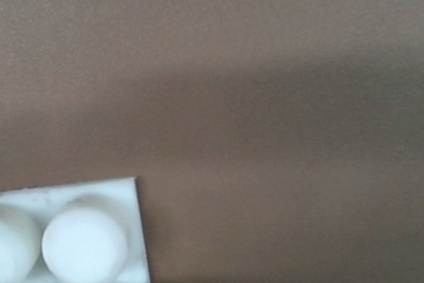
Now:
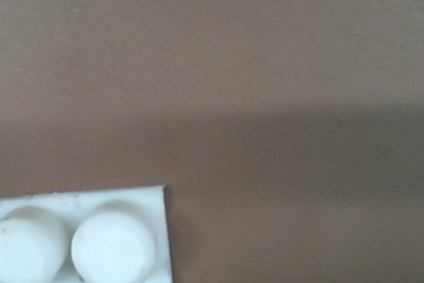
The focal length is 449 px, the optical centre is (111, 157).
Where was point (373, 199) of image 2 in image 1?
[281, 157]
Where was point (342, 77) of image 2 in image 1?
[239, 34]
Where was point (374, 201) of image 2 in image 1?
[282, 159]
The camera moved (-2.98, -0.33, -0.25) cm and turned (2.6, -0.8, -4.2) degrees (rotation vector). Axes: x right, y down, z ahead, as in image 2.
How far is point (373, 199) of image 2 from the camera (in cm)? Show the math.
In image 1: (281, 157)
Lens distortion: small
With the camera's turn undone = (281, 157) rotated by (-2.6, 0.8, 4.2) degrees = (287, 190)
Disparity in x = 287 - 373 = -86 px
Pixels from centre = 287 - 111 = 176 px
Depth = (focal length * move right - pixels from centre * move ahead) / disparity = (449 * (-2.98) - 176 * (-0.25)) / (-86) = (-1338.02 - (-44)) / (-86) = -1294.02 / (-86) = 15.0 cm
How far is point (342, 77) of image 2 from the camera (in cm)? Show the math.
In image 1: (239, 34)
Lens distortion: small
With the camera's turn undone = (239, 34) rotated by (-2.6, 0.8, 4.2) degrees = (252, 65)
Disparity in x = 252 - 342 = -90 px
Pixels from centre = 252 - 111 = 141 px
Depth = (focal length * move right - pixels from centre * move ahead) / disparity = (449 * (-2.98) - 141 * (-0.25)) / (-90) = (-1338.02 - (-35.25)) / (-90) = -1302.77 / (-90) = 14.5 cm
